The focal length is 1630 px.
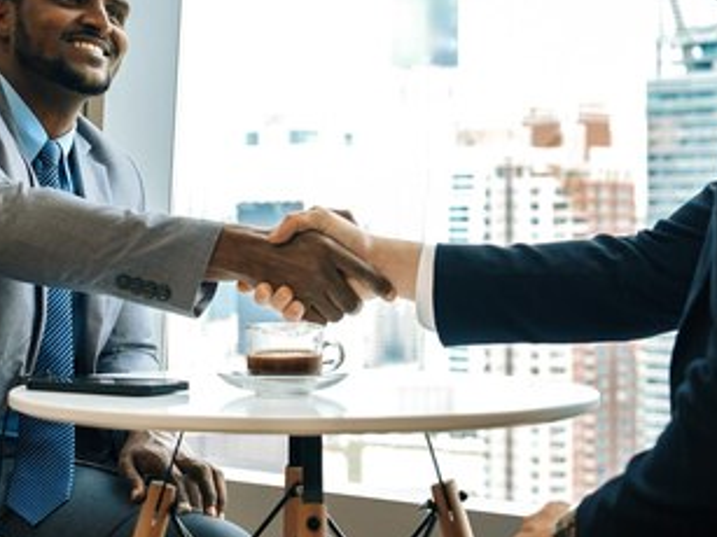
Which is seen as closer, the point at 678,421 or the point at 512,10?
the point at 678,421

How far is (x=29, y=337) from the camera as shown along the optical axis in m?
2.44

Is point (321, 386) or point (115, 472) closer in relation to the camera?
point (321, 386)

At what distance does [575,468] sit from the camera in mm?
3185

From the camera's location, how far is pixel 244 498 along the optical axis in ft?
11.9

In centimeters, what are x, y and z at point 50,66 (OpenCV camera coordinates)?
(-51, -33, 267)

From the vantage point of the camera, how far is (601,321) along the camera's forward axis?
2229 mm

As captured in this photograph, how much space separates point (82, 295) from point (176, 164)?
3.68 feet

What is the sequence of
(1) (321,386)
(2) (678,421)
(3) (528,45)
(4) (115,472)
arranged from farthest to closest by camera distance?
(3) (528,45), (4) (115,472), (1) (321,386), (2) (678,421)

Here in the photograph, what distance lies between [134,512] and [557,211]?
113 cm

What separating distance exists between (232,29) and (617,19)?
38.0 inches

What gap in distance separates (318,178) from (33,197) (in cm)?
126

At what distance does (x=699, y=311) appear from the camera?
5.47 ft

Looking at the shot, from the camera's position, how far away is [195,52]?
3.70m

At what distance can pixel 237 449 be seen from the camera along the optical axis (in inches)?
149

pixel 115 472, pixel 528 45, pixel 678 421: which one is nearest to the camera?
pixel 678 421

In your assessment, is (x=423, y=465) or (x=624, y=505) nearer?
(x=624, y=505)

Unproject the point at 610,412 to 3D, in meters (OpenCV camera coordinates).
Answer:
(0.48, 0.27, 3.12)

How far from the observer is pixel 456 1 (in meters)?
3.27

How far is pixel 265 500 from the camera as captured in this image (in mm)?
3608

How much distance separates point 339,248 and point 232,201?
136 centimetres

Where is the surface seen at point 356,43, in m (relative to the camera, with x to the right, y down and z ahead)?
(0.00, -0.48, 3.44)

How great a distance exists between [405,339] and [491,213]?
0.34 metres
